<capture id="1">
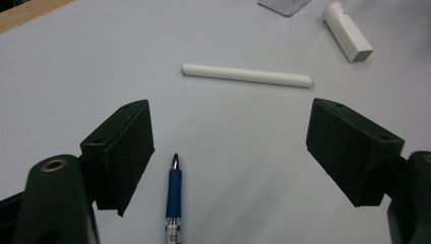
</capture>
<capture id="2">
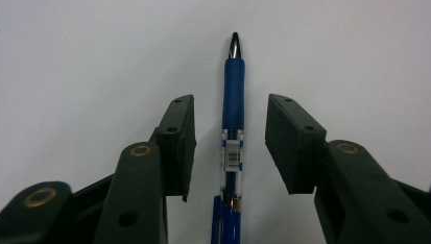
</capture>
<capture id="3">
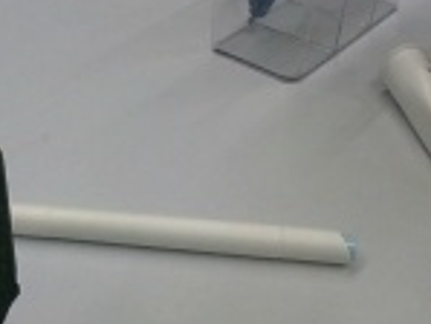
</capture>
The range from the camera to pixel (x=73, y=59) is 36.0 cm.
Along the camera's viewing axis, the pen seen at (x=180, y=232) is 24.4 cm out.
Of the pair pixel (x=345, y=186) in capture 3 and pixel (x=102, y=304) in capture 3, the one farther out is pixel (x=345, y=186) in capture 3.
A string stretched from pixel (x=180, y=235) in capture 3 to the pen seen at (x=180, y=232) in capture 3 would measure 0.1 cm.
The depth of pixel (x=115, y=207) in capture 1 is 7.6 cm.
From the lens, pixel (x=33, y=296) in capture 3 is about 22.6 cm away.
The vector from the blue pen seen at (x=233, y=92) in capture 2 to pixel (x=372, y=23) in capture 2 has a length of 9.2 cm.
